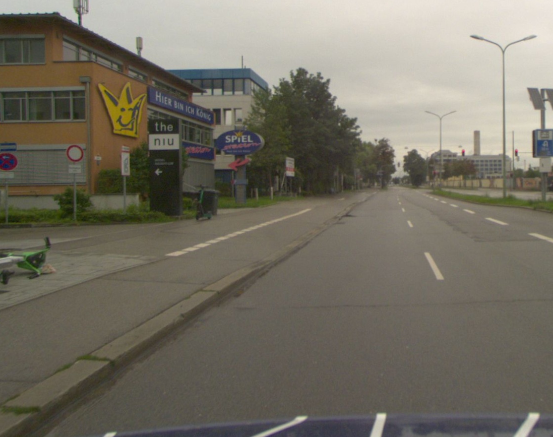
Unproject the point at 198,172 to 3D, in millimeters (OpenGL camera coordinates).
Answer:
(-5808, 3818, -39388)

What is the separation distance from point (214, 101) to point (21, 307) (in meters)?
51.1

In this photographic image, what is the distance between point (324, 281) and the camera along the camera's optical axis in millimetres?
7910

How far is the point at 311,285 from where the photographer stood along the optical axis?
7.68 meters

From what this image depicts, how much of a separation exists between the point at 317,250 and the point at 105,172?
18.0 m

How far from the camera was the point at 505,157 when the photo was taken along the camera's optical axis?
2544 centimetres

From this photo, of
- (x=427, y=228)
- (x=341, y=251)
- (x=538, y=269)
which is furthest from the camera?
(x=427, y=228)

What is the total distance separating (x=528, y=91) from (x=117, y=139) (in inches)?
911

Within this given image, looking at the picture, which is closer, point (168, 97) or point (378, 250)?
point (378, 250)

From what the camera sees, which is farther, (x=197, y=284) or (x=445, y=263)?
(x=445, y=263)

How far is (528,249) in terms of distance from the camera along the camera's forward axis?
9.44 meters

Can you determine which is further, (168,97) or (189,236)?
(168,97)

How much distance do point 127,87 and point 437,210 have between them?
19.6 m

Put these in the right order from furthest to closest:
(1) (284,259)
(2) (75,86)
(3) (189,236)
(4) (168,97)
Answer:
(4) (168,97) > (2) (75,86) > (3) (189,236) > (1) (284,259)

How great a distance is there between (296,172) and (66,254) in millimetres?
30332

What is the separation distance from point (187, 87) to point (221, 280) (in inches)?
1441

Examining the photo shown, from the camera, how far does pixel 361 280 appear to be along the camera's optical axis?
770cm

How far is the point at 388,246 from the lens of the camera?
1147 cm

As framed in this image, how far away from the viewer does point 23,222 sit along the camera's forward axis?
56.7 feet

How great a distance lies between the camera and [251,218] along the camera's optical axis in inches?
789

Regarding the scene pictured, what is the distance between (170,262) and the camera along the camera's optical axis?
9.92 metres

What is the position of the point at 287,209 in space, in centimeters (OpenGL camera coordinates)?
(92, 56, -2614)

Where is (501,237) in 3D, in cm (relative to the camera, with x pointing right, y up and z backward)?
(643, -57, -1182)
